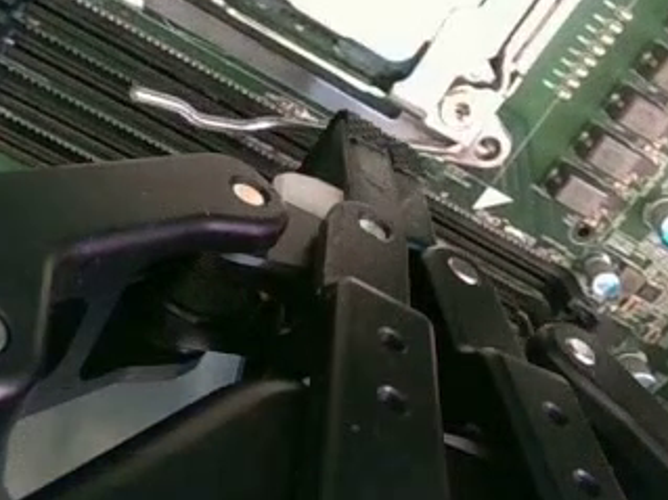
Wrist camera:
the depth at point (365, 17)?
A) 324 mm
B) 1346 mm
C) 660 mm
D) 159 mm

D)

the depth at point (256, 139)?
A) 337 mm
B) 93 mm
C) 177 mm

C)

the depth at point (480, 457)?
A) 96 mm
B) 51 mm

A)

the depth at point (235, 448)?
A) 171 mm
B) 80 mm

B)

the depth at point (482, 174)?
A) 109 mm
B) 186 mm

B)

